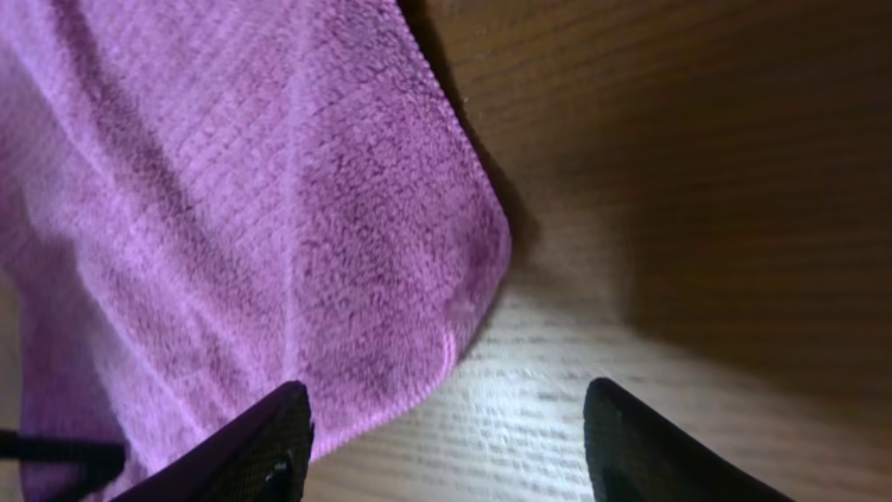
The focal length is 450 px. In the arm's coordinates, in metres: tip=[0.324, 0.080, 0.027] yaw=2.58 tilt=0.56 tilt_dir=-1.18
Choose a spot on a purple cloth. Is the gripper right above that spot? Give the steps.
Purple cloth: at (255, 241)
Going straight down, the gripper lands at: (504, 356)
Error right in the image ≈ -0.095 m
Error up in the image ≈ 0.029 m
Image right, in the arm's axes = (cos(yaw), sin(yaw)) = (cos(2.58), sin(2.58)) = (-0.846, 0.533)
Image up, in the arm's axes = (-sin(yaw), cos(yaw)) = (-0.533, -0.846)
Move = error right * image right + error up * image up = -0.095 * (-0.846, 0.533) + 0.029 * (-0.533, -0.846) = (0.065, -0.075) m
Goal = tip + move = (0.324, 0.080) + (0.065, -0.075) = (0.389, 0.005) m
Length of the move = sqrt(0.065^2 + (-0.075)^2) = 0.099 m
Lined up (within 0.02 m)? 0.099 >= 0.02, so no
